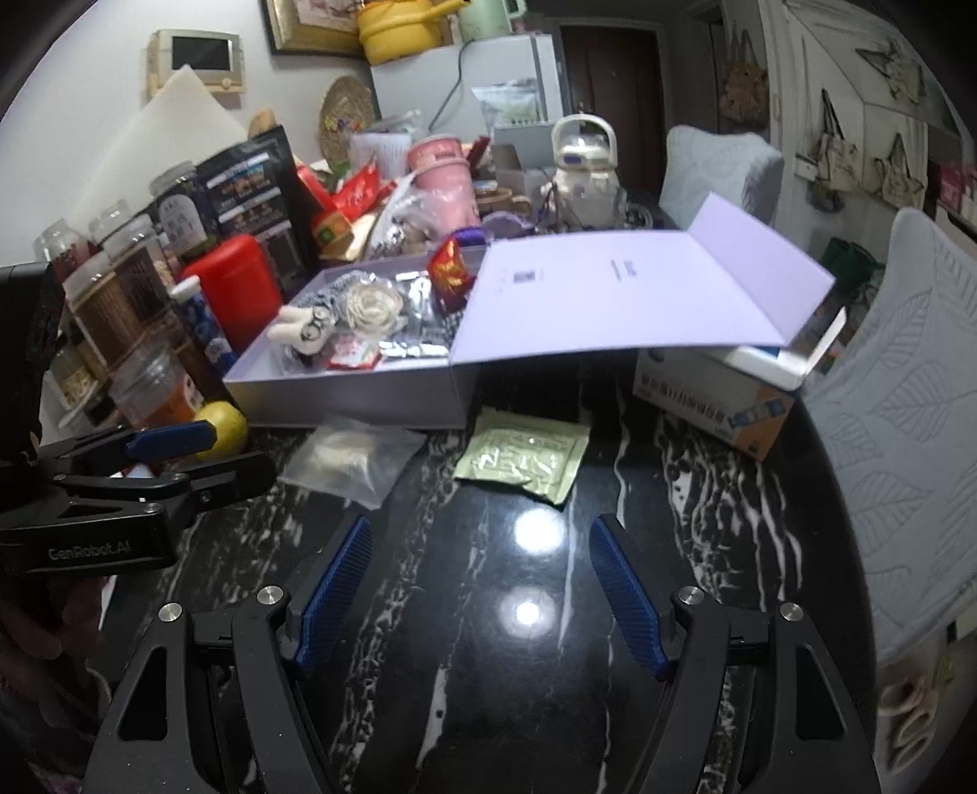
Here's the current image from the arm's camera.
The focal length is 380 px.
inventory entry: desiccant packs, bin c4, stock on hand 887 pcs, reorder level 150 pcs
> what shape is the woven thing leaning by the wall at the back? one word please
round
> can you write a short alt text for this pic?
a robot gripper reaches over a cluttered black marbled table in a home.
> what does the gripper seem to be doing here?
it looks like it's sorting or packing small items around an open box on a table.
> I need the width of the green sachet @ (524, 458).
7.9 centimetres
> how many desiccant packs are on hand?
887 pcs
